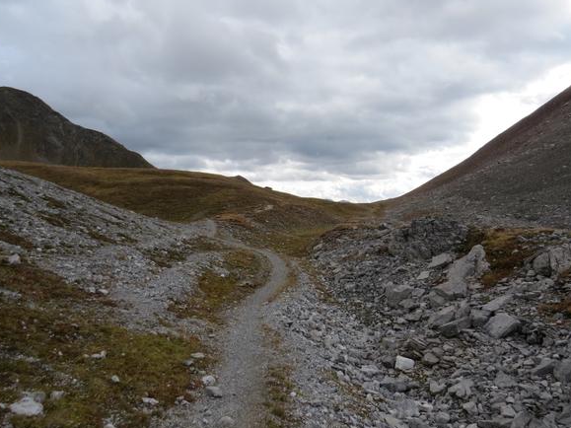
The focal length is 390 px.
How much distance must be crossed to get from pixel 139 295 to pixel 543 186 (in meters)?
72.7

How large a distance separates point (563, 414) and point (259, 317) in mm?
18637

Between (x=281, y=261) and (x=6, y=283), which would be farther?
(x=281, y=261)

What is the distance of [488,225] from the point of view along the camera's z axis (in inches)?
2052

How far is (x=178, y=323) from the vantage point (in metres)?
24.3

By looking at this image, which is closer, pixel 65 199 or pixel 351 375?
pixel 351 375

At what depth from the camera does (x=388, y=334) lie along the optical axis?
89.1 ft

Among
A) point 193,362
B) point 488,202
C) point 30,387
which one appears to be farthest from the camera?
point 488,202

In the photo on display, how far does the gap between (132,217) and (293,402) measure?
4839cm

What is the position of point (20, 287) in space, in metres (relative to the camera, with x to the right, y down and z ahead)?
(-14.57, 4.05, 21.62)

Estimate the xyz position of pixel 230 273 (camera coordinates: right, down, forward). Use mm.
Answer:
(-5890, 6386, 42006)

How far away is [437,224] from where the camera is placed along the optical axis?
42271 mm

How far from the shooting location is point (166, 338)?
21.1 m

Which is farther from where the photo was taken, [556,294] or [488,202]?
[488,202]

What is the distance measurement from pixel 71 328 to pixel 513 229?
3792 centimetres

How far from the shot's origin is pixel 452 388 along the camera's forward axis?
1906cm

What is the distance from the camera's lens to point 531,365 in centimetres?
1955

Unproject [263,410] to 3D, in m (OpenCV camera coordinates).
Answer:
(-0.84, 7.63, 15.26)

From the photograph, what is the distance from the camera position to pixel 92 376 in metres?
15.3

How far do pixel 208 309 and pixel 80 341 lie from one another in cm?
1219

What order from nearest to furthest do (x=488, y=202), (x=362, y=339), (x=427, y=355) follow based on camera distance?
(x=427, y=355), (x=362, y=339), (x=488, y=202)

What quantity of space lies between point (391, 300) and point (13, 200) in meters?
38.7

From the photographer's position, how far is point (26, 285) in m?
22.2
